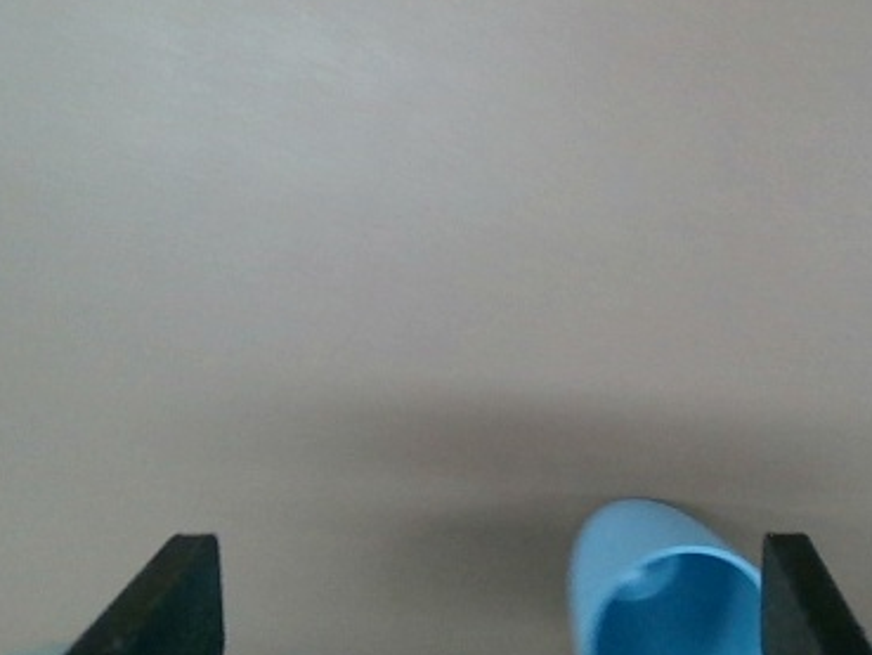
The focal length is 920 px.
From the hand's current position, the blue cup at [662, 592] is to the right.
Projected onto the approach axis, the distance from the fingertips to the blue cup at [662, 592] comes to 24.9 cm.
Measured in the wrist cam image, the blue cup at [662, 592]'s vertical distance from the end effector's aim line is 14.0 cm down.
